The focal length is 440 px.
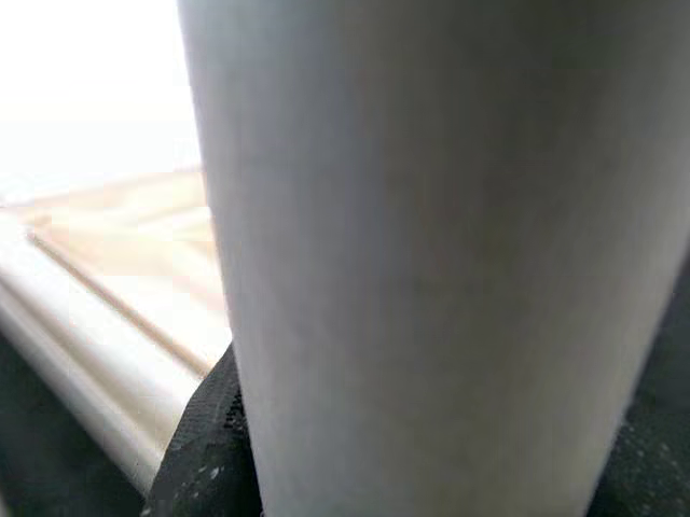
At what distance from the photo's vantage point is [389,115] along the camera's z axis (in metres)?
0.04

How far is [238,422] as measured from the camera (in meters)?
0.06

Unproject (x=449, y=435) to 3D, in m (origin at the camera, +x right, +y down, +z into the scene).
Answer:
(0.013, 0.023, 0.056)

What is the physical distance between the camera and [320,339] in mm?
55

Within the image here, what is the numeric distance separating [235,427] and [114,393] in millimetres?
188

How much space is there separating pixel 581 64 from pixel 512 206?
0.046 feet

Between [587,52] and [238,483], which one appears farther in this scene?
[238,483]

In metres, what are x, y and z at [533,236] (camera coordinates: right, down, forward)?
(0.020, -0.002, 0.046)

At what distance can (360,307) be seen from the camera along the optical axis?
5.1 centimetres

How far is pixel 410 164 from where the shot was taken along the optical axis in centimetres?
4.4

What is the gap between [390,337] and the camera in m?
0.05

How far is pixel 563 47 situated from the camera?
0.04m

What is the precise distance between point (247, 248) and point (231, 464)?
0.098 ft

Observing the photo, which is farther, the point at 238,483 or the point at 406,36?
the point at 238,483

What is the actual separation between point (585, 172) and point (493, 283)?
14 millimetres

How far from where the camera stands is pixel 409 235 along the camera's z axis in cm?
4.6

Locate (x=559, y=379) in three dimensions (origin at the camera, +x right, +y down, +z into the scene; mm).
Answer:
(27, 16, 54)

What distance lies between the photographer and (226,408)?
65 mm
